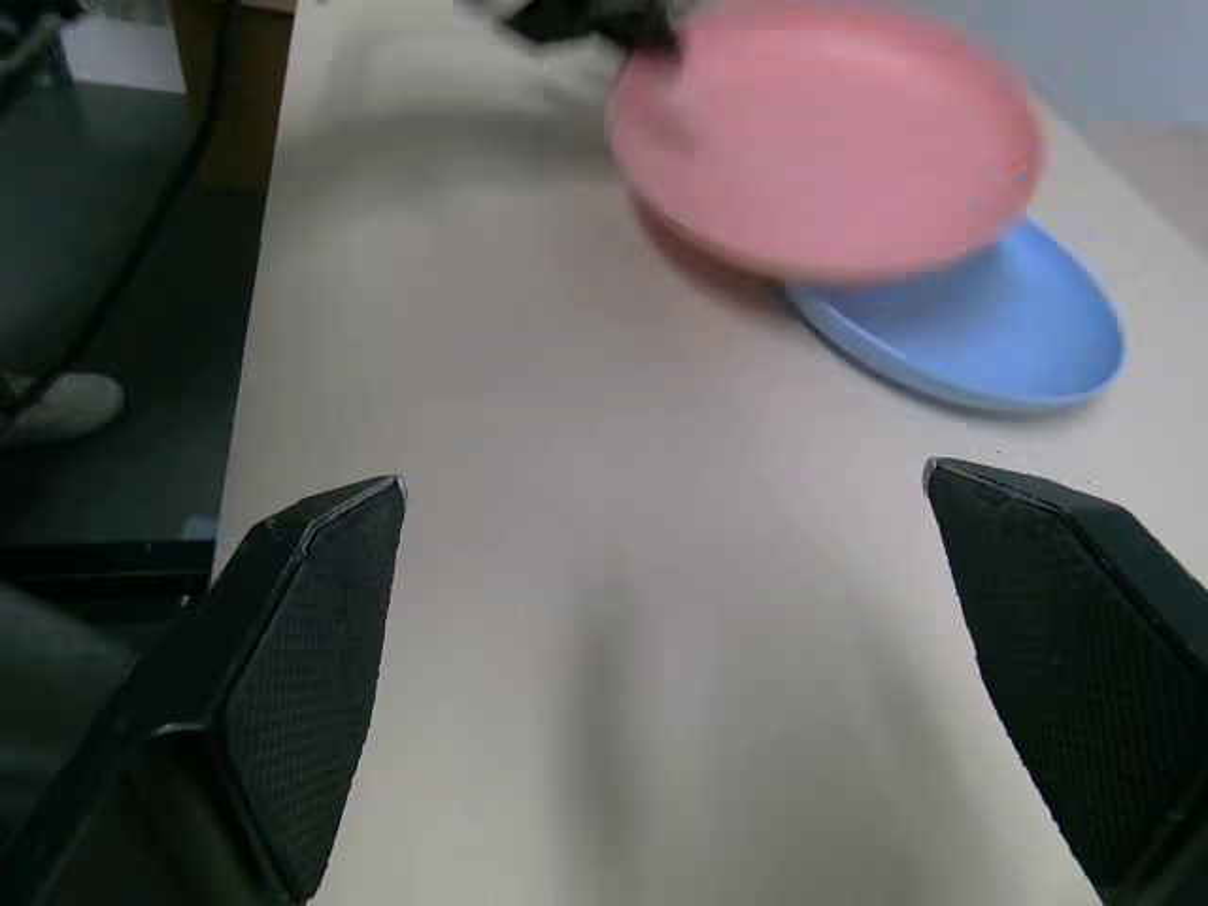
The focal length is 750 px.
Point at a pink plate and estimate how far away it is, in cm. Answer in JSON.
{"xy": [748, 136], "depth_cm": 34.4}
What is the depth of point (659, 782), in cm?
18.7
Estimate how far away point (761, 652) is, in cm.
21.4
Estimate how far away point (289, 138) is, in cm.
32.8
